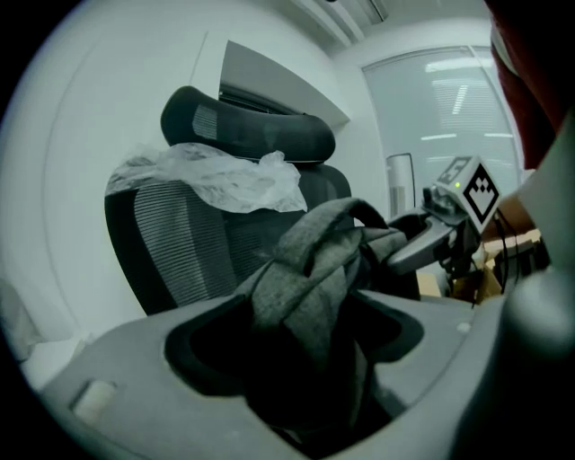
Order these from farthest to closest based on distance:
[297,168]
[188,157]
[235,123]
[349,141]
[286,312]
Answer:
1. [349,141]
2. [297,168]
3. [235,123]
4. [188,157]
5. [286,312]

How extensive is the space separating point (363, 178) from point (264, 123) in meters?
1.141

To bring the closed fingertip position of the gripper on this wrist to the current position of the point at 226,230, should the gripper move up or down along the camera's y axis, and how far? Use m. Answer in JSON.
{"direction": "up", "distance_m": 0.051}

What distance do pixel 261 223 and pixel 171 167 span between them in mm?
155

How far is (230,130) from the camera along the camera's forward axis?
205 millimetres

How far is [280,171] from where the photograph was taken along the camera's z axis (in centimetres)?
24.8

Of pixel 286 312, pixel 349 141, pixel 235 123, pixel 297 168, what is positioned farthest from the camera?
pixel 349 141

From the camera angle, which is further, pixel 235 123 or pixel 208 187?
pixel 235 123

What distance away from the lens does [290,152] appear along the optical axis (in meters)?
0.282

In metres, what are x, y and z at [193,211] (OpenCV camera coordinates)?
(-0.132, -0.023, 0.158)

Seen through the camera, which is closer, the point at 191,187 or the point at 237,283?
the point at 191,187

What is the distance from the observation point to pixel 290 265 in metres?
0.089

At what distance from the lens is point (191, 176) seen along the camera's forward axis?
0.153m

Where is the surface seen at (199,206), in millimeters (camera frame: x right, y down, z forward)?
(-125, -31, 163)

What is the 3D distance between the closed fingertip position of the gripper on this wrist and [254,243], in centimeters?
12.2

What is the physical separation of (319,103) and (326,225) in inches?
48.30

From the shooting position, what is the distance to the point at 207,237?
168 millimetres

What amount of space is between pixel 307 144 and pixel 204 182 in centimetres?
24.6

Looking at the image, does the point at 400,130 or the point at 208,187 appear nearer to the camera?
the point at 208,187

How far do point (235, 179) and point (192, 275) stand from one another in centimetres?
15.3

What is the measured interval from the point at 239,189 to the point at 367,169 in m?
1.250

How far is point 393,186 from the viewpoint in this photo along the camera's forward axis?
63.7 centimetres

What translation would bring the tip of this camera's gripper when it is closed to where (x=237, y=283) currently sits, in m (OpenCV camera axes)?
(-0.089, 0.028, 0.076)

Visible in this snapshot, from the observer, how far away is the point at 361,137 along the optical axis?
1.022 metres

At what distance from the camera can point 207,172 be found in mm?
167

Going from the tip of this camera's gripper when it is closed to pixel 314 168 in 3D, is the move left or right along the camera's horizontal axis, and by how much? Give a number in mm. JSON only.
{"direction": "right", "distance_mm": 49}

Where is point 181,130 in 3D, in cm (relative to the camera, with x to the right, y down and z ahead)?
(-15.8, -14.0, 13.5)
